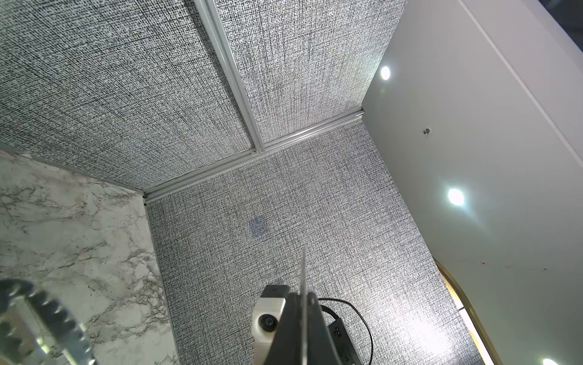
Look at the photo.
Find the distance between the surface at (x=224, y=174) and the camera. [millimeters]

820 mm

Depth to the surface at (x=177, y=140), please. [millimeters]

607 mm

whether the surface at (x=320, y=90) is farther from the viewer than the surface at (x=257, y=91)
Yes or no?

Yes

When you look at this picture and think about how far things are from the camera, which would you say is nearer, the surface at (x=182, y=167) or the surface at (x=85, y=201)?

The surface at (x=85, y=201)

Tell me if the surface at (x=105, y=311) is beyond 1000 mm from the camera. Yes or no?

No

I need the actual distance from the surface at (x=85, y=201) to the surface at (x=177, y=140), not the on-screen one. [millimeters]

258 mm

